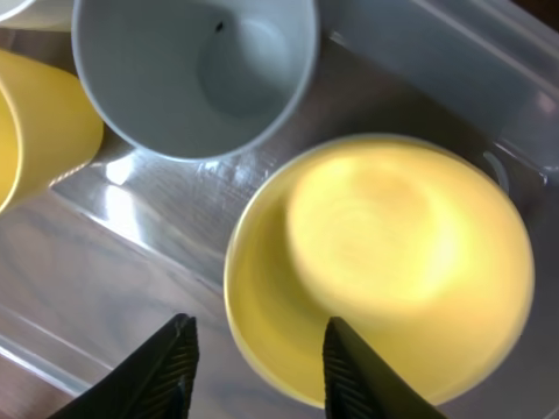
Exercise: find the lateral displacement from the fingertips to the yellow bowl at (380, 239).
6.4cm right.
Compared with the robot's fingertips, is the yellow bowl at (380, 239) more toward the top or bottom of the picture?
Top.
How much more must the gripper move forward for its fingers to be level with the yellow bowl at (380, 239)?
About 10.0cm.
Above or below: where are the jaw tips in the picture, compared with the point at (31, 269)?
Below.
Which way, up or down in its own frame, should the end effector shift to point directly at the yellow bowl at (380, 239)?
Down.
